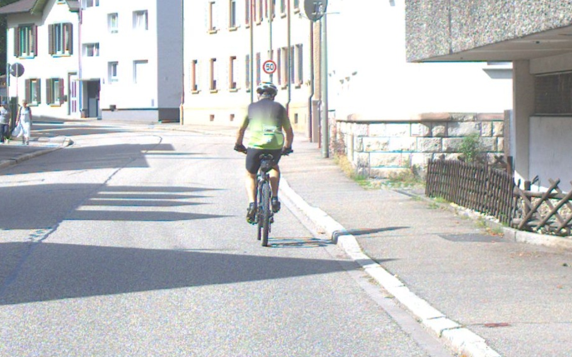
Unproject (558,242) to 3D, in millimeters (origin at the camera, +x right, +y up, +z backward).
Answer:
(2780, -652, -22290)

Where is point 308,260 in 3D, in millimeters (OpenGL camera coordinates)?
(217, -795, -21196)

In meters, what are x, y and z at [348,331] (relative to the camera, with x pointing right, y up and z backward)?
(0.42, -1.03, -14.66)

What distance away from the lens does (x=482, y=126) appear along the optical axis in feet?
128

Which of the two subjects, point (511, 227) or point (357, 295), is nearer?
point (357, 295)

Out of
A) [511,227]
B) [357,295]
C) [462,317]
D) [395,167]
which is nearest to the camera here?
[462,317]

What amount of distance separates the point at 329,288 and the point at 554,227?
5.35 meters

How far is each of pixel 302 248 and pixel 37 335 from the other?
29.1ft

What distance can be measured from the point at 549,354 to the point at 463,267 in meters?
6.93

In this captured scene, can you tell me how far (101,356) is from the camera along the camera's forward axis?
12.8 metres

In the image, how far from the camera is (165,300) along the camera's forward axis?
54.9ft

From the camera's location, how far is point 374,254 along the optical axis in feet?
71.1

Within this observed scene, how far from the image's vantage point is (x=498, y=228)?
24.0m

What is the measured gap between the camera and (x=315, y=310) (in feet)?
52.9

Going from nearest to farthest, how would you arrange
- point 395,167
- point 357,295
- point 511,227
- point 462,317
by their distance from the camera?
1. point 462,317
2. point 357,295
3. point 511,227
4. point 395,167

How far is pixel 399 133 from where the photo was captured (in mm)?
39600

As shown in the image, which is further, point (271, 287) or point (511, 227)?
point (511, 227)

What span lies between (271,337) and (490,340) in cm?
150

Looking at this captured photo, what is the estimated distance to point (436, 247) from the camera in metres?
22.0

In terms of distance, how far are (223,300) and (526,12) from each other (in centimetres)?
621

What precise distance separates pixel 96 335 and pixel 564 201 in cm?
1429

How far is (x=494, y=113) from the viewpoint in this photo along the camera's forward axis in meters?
38.9
